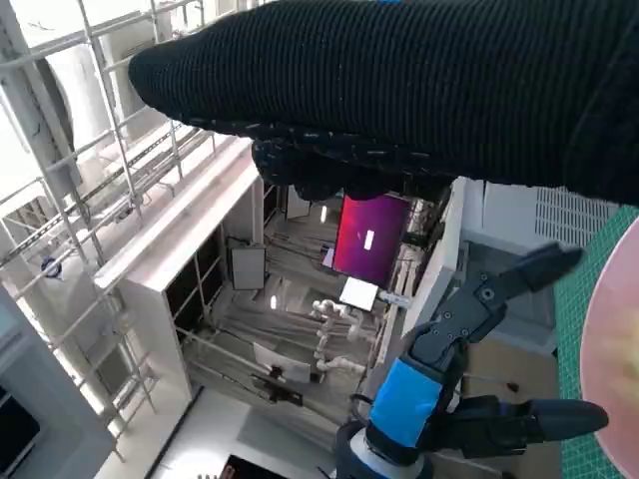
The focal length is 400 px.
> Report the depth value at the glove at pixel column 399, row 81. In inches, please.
3.0
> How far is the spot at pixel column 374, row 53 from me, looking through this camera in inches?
3.0
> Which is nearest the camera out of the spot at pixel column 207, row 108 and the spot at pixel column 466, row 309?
spot at pixel column 207, row 108
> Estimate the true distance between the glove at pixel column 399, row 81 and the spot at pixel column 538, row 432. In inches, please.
9.9
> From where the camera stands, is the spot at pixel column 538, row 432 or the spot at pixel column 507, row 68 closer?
spot at pixel column 507, row 68
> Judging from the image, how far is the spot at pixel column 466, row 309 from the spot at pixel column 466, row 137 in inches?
7.3
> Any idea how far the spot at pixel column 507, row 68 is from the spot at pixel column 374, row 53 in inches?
0.9
